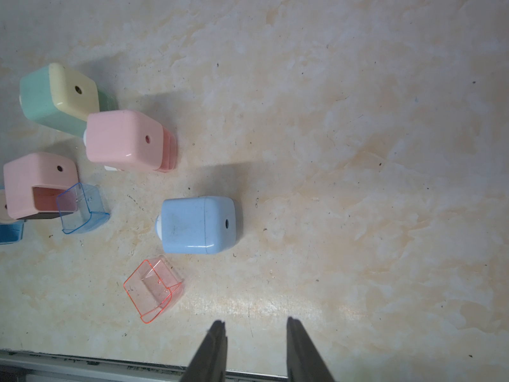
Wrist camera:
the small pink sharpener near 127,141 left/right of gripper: left
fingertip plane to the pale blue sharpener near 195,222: 4.5 inches
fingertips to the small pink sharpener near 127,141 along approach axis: 6.5 inches
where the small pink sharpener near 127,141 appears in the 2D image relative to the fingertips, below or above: above
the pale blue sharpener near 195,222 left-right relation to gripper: left
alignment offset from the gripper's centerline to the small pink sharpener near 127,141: 5.5 inches to the left, 1.6 inches up
